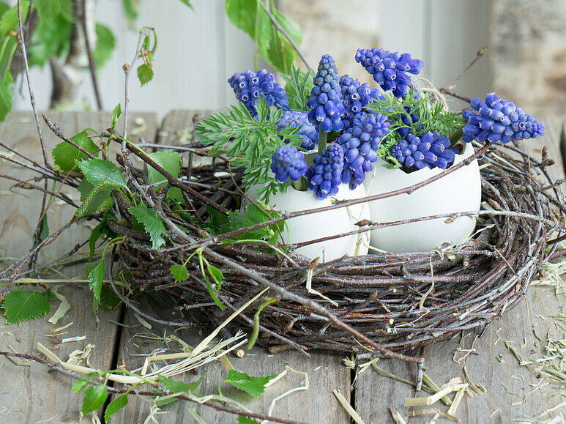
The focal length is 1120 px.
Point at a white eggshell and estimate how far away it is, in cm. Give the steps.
Location: (424, 206)
Endpoints: (372, 230), (480, 186)
Span in pixels = √((480 - 372)² + (230 - 186)²) = 117 px
Real span ≈ 4.5 cm
Depth = focal length × real span / span in pixels = 1120 × 4.5 / 117 = 43.1 cm
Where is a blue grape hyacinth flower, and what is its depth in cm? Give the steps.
Location: (499, 121)
Endpoints: (461, 116), (545, 128)
Span in pixels = √((545 - 461)² + (128 - 116)²) = 85 px
Real span ≈ 3.1 cm
Depth = focal length × real span / span in pixels = 1120 × 3.1 / 85 = 40.8 cm
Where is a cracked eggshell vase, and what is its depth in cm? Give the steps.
Location: (324, 222)
Endpoints: (250, 195), (369, 235)
Span in pixels = √((369 - 250)² + (235 - 195)²) = 126 px
Real span ≈ 4.7 cm
Depth = focal length × real span / span in pixels = 1120 × 4.7 / 126 = 41.8 cm
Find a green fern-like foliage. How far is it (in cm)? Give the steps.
Location: (249, 143)
Endpoints: (216, 112), (287, 182)
Span in pixels = √((287 - 216)² + (182 - 112)²) = 100 px
Real span ≈ 3.7 cm
Depth = focal length × real span / span in pixels = 1120 × 3.7 / 100 = 41.4 cm
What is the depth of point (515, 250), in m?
0.437
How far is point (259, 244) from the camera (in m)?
0.400
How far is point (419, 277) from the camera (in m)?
0.410
